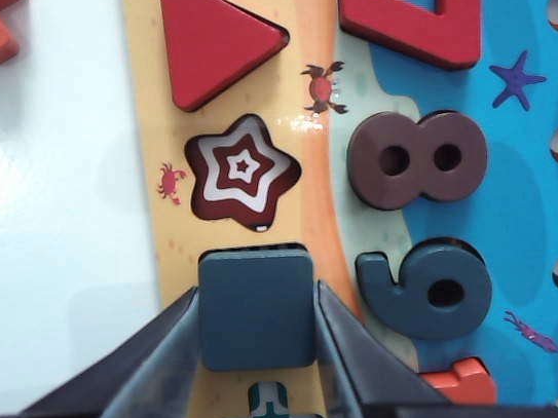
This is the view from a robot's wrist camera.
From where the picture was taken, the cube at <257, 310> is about 0.111 m away.
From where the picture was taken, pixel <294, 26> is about 0.137 m away.
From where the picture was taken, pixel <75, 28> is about 0.141 m away.
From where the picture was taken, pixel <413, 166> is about 0.135 m away.
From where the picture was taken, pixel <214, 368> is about 0.112 m away.
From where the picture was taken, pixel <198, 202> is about 0.143 m away.
